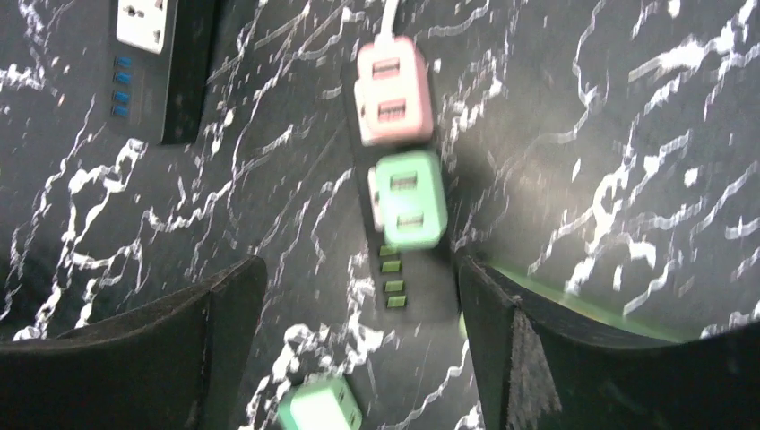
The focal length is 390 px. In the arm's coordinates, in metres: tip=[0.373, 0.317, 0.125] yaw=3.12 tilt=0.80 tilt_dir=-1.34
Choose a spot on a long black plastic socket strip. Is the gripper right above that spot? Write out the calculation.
Long black plastic socket strip: pixel (428, 296)
Spot straight below the gripper: (406, 229)
Offset right in the image ~ 0.018 m
Offset up in the image ~ -0.035 m
Image right, in the arm's axes = (cos(yaw), sin(yaw)) = (cos(3.12), sin(3.12)) = (-1.000, 0.022)
Image up, in the arm's axes = (-sin(yaw), cos(yaw)) = (-0.022, -1.000)
Move = offset right * image right + offset up * image up = 0.018 * (-1.000, 0.022) + (-0.035) * (-0.022, -1.000) = (-0.017, 0.035) m
New position = tip + move = (0.373, 0.317) + (-0.017, 0.035) = (0.356, 0.352) m
Length of the move = sqrt((-0.017)**2 + 0.035**2) = 0.039 m
Lined up (within 0.02 m)? 0.039 >= 0.02, so no
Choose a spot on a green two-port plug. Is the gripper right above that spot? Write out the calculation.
Green two-port plug: pixel (407, 172)
Spot straight below the gripper: (406, 229)
Offset right in the image ~ 0.013 m
Offset up in the image ~ 0.035 m
Image right, in the arm's axes = (cos(yaw), sin(yaw)) = (cos(3.12), sin(3.12)) = (-1.000, 0.022)
Image up, in the arm's axes = (-sin(yaw), cos(yaw)) = (-0.022, -1.000)
Move = offset right * image right + offset up * image up = 0.013 * (-1.000, 0.022) + 0.035 * (-0.022, -1.000) = (-0.014, -0.035) m
New position = tip + move = (0.373, 0.317) + (-0.014, -0.035) = (0.359, 0.282) m
Length of the move = sqrt((-0.014)**2 + (-0.035)**2) = 0.038 m
Lined up (within 0.02 m)? 0.038 >= 0.02, so no
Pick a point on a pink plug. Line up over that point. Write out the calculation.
Pink plug: pixel (397, 109)
Spot straight below the gripper: (406, 229)
Offset right in the image ~ 0.009 m, after correcting for the viewing angle (in raw pixels, the point is left of the landing spot)
Offset up in the image ~ 0.062 m
Image right, in the arm's axes = (cos(yaw), sin(yaw)) = (cos(3.12), sin(3.12)) = (-1.000, 0.022)
Image up, in the arm's axes = (-sin(yaw), cos(yaw)) = (-0.022, -1.000)
Move = offset right * image right + offset up * image up = 0.009 * (-1.000, 0.022) + 0.062 * (-0.022, -1.000) = (-0.010, -0.062) m
New position = tip + move = (0.373, 0.317) + (-0.010, -0.062) = (0.363, 0.255) m
Length of the move = sqrt((-0.010)**2 + (-0.062)**2) = 0.063 m
Lined up before the move (within 0.02 m)? 0.063 >= 0.02, so no
